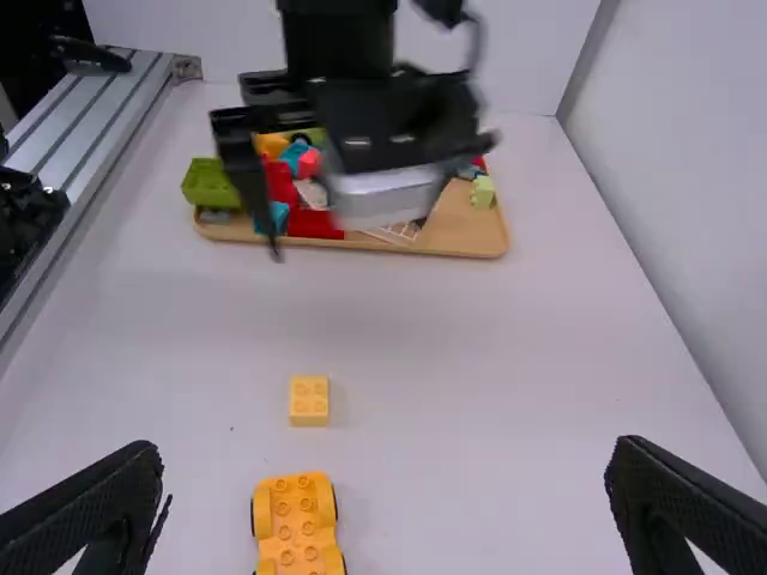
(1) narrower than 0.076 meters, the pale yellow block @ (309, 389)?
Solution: Yes.
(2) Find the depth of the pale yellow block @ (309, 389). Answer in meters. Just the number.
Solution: 0.401
